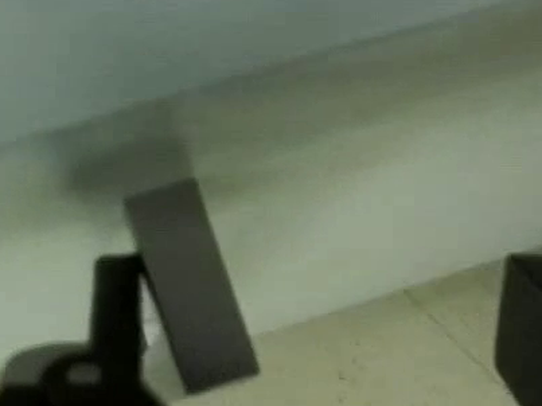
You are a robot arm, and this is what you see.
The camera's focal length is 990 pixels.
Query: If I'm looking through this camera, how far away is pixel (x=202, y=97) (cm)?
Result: The distance from the camera to pixel (x=202, y=97) is 13.2 cm.
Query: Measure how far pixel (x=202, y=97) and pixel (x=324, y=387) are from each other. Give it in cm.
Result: From pixel (x=202, y=97) to pixel (x=324, y=387) it is 86.2 cm.
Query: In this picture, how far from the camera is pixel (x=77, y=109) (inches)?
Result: In this image, the depth of pixel (x=77, y=109) is roughly 5.0 in.
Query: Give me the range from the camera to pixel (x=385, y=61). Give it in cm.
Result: Pixel (x=385, y=61) is at a depth of 14.3 cm.
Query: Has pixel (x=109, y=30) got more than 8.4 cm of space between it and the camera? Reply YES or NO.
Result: YES.
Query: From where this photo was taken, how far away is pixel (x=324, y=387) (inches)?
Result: The range from the camera to pixel (x=324, y=387) is 38.2 in.
